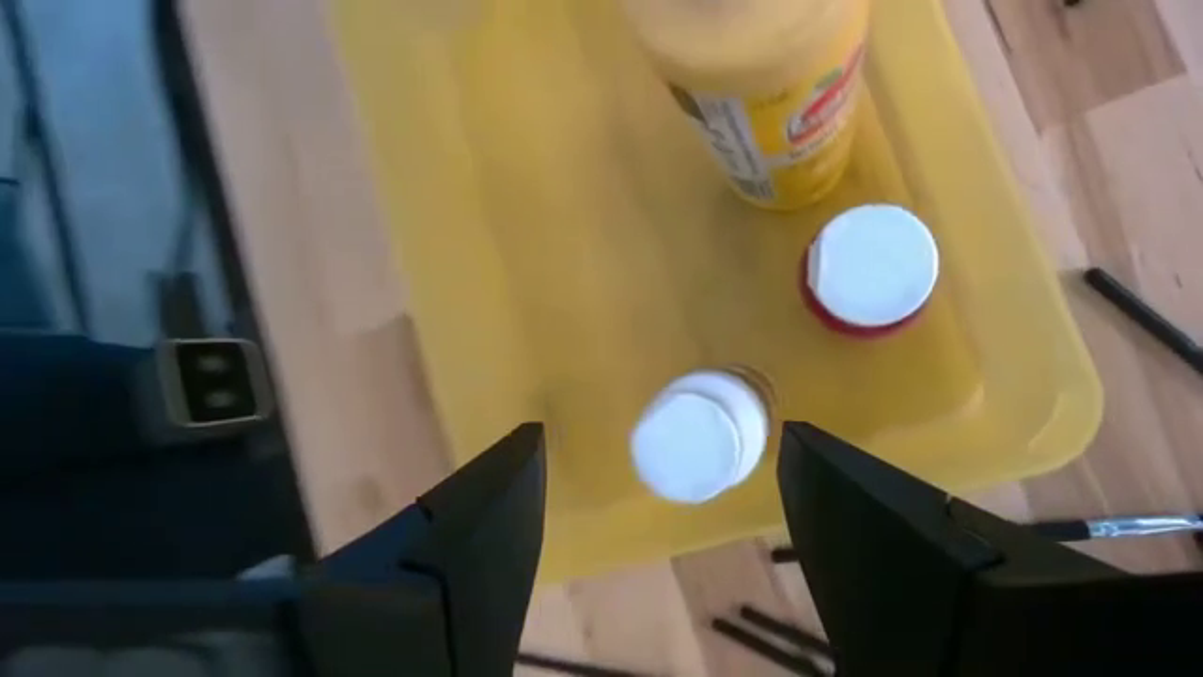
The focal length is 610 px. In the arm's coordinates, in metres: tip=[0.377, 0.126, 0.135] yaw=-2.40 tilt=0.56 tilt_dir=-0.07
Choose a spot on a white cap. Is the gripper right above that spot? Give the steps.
White cap: at (700, 435)
Spot straight below the gripper: (728, 421)
Gap right in the image ≈ -0.007 m
Gap up in the image ≈ -0.003 m
Image right, in the arm's axes = (cos(yaw), sin(yaw)) = (cos(-2.40), sin(-2.40)) = (-0.737, -0.675)
Image up, in the arm's axes = (-sin(yaw), cos(yaw)) = (0.675, -0.737)
Move = gap right × image right + gap up × image up = -0.007 × (-0.737, -0.675) + (-0.003) × (0.675, -0.737) = (0.003, 0.007) m
Target = tip + move = (0.377, 0.126) + (0.003, 0.007) = (0.380, 0.133) m
Distance to move = √(0.003² + 0.007²) = 0.008 m
Lined up (within 0.02 m)? 0.008 < 0.02, so yes
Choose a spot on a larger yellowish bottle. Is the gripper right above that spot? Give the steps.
Larger yellowish bottle: at (758, 59)
Spot straight below the gripper: (728, 421)
Gap right in the image ≈ 0.015 m
Gap up in the image ≈ 0.071 m
Image right, in the arm's axes = (cos(yaw), sin(yaw)) = (cos(-2.40), sin(-2.40)) = (-0.737, -0.675)
Image up, in the arm's axes = (-sin(yaw), cos(yaw)) = (0.675, -0.737)
Move = gap right × image right + gap up × image up = 0.015 × (-0.737, -0.675) + 0.071 × (0.675, -0.737) = (0.037, -0.062) m
Target = tip + move = (0.377, 0.126) + (0.037, -0.062) = (0.414, 0.064) m
Distance to move = √(0.037² + (-0.062)²) = 0.072 m
Lined up (within 0.02 m)? 0.072 ≥ 0.02, so no
